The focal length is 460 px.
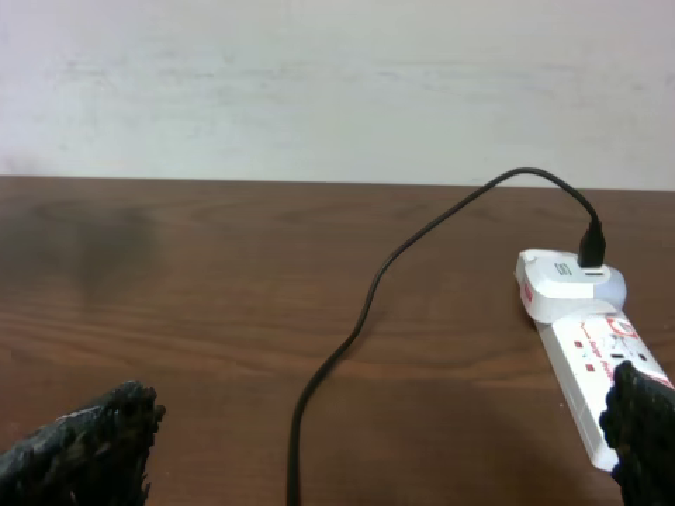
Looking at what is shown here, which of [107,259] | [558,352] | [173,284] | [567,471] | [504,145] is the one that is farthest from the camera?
[504,145]

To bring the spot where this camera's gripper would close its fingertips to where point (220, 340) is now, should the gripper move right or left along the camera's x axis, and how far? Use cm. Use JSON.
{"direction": "left", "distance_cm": 9.7}

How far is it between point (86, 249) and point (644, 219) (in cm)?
62.4

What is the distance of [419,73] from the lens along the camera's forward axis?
1.771ft

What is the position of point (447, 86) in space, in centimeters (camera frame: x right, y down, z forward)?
(13.4, -20.2, 54.3)

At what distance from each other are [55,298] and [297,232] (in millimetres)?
234

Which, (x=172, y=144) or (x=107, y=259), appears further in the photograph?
(x=172, y=144)

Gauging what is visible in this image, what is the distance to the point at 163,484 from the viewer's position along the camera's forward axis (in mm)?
261

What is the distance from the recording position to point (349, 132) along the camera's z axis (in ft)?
1.923

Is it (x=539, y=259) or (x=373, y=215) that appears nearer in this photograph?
(x=539, y=259)

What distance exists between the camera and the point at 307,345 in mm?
354

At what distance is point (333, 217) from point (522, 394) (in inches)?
11.89

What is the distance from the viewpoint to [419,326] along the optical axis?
0.366 metres

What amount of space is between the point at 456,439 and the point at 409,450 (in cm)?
3.0

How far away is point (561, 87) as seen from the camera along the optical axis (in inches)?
20.82

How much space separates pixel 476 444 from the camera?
0.271 meters

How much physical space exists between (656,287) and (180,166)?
1.905ft

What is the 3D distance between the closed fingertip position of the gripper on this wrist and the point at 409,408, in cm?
21.8

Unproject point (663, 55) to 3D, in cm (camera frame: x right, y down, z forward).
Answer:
(37.6, -22.8, 49.7)

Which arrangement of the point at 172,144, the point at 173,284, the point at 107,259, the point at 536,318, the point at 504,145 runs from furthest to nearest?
the point at 172,144 > the point at 504,145 > the point at 107,259 > the point at 173,284 > the point at 536,318

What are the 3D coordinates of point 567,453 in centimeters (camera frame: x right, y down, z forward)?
(13.7, 12.0, 26.3)

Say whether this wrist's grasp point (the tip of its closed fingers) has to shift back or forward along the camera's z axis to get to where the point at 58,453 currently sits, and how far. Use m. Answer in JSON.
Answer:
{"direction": "back", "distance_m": 0.023}

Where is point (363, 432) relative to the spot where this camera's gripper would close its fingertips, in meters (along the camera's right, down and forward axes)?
(0.011, 0.077, 0.189)

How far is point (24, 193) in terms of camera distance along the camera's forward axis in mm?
624

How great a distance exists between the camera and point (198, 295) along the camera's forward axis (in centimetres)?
41.4

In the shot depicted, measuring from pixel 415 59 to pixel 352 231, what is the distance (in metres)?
0.219
